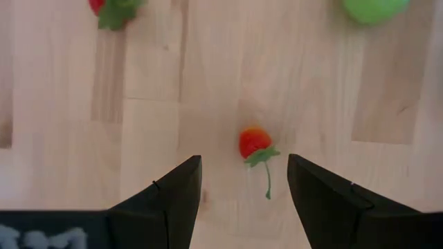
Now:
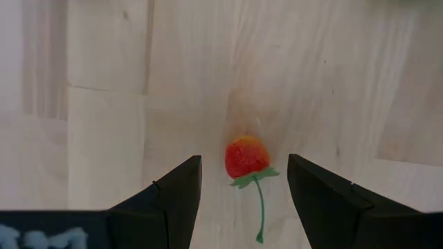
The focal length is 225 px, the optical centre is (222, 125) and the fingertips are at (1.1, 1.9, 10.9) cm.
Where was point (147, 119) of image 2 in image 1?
[180, 119]
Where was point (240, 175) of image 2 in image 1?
[250, 154]
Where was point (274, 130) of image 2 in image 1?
[273, 122]
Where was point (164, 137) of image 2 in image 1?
[192, 131]
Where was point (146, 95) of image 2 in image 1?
[180, 102]
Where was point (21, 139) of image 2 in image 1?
[87, 139]
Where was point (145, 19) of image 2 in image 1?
[180, 50]
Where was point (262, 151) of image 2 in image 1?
[265, 136]
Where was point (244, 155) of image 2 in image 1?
[252, 140]
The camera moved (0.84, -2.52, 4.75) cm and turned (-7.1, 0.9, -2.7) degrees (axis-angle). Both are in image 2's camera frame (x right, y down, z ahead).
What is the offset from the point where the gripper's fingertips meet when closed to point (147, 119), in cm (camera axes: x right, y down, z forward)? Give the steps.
Match in image 1: (180, 119)
Lens distortion: small
Corrected for the turn = (180, 119) rotated by (7.1, -0.9, 2.7) degrees = (177, 89)
Shift in x = 177 - 147 = 30 px
Pixels from centre = 177 - 222 = -45 px
Depth = (focal length × move right - pixels from centre × move ahead) / shift = (225 × 0.84 - (-45) × 4.75) / 30 = (189 - (-213.75)) / 30 = 402.75 / 30 = 13.4 cm
Right of the camera = (x - centre x) × depth / focal length = (147 - 222) × 13.4 / 225 = -4.5 cm
Down from the camera = (y - centre y) × depth / focal length = (119 - 125) × 13.4 / 225 = -0.4 cm
From the fingertips = (right, down, depth) - fingertips = (-4.5, -0.4, 13.4) - (1.1, 1.9, 10.9) = (-5.6, -2.3, 2.5) cm
Between the fingers? no
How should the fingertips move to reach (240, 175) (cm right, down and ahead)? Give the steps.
Match in image 1: (250, 154)
Lens distortion: small
Corrected for the turn = (250, 154) rotated by (7.1, -0.9, 2.7) degrees = (245, 127)
Shift in y = 127 - 175 = -48 px
Pixels from centre = 127 - 125 = 2 px
Depth = (focal length × move down - pixels from centre × move ahead) / shift = (225 × (-2.52) - 2 × 4.75) / (-48) = (-567 - 9.5) / (-48) = -576.5 / (-48) = 12.0 cm
Right of the camera = (x - centre x) × depth / focal length = (240 - 222) × 12.0 / 225 = 1.0 cm
Down from the camera = (y - centre y) × depth / focal length = (175 - 125) × 12.0 / 225 = 2.7 cm
From the fingertips = (right, down, depth) - fingertips = (1.0, 2.7, 12.0) - (1.1, 1.9, 10.9) = (-0.1, 0.8, 1.1) cm
Between the fingers? maybe
